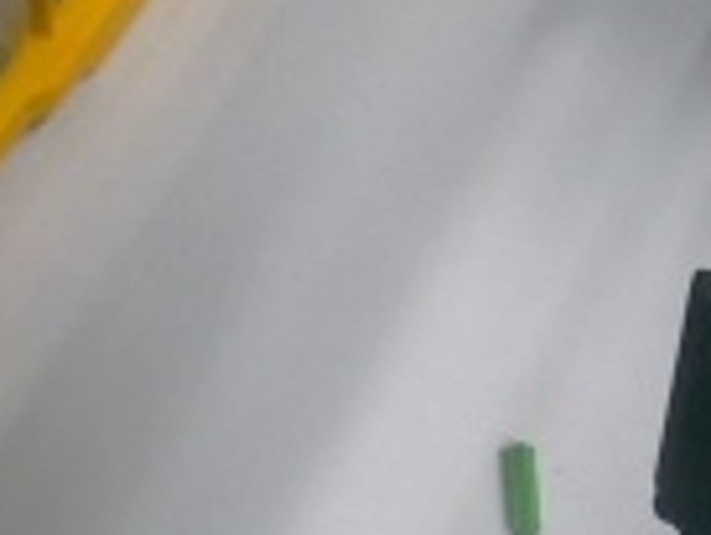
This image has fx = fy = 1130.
1. Is the spot at pixel (12, 122) further back in the scene than the spot at pixel (578, 96)? Reply YES or NO.
NO.
2. The spot at pixel (464, 262) is how far from the camera (centimetres)?
35.1
3. Determine whether the spot at pixel (599, 475) is located at a distance greater than 16 cm from the camera. Reply YES or NO.
YES.
4. how far between the spot at pixel (578, 96) and the spot at pixel (485, 470)
Measure in centimetres.
13.4
5. Let me check the distance from the spot at pixel (599, 475) to the spot at pixel (448, 210). Measure in centimetres.
8.8
6. Check whether the distance from the camera to the spot at pixel (448, 210) exceeds 20 cm. Reply YES or NO.
YES.
7. Distance, the spot at pixel (18, 122) to the spot at pixel (12, 122) (centimetres)?
0.3
